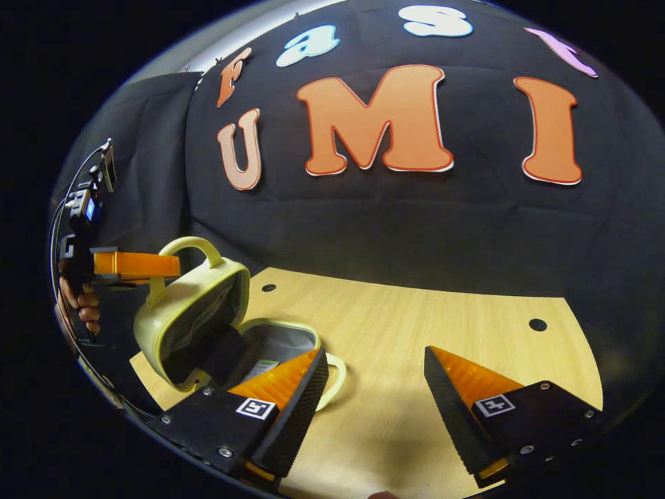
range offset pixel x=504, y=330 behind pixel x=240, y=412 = 313 mm
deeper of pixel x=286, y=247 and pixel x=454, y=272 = pixel x=286, y=247
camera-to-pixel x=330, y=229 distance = 628 mm
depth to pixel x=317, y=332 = 506 mm
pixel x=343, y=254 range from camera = 655 mm
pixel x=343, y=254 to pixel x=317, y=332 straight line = 262 mm
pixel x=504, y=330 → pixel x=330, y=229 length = 534 mm
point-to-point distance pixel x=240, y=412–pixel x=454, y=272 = 583 mm
